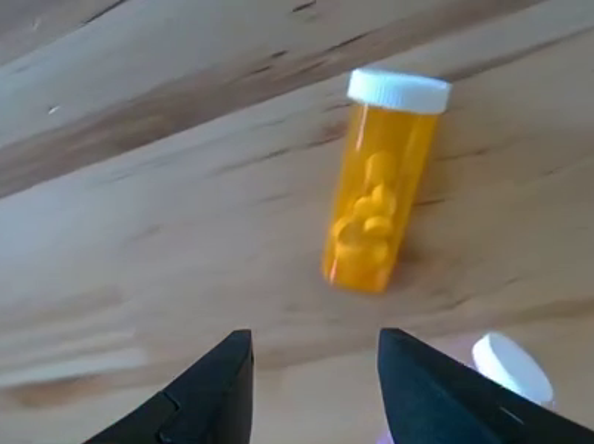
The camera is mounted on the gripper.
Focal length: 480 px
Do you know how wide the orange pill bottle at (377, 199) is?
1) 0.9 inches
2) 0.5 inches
1
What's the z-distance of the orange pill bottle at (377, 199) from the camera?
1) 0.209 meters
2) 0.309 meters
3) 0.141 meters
3
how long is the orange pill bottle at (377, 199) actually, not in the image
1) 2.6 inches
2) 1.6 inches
1
